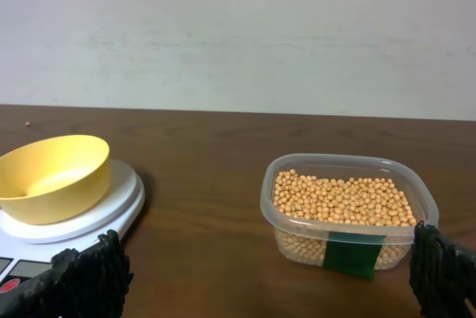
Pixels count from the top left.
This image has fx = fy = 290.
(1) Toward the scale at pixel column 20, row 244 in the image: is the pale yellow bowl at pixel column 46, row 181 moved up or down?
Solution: down
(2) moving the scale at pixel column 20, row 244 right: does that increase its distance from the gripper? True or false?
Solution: false
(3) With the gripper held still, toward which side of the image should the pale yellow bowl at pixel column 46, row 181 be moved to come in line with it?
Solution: right
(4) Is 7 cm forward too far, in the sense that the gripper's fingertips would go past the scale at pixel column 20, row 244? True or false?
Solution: false
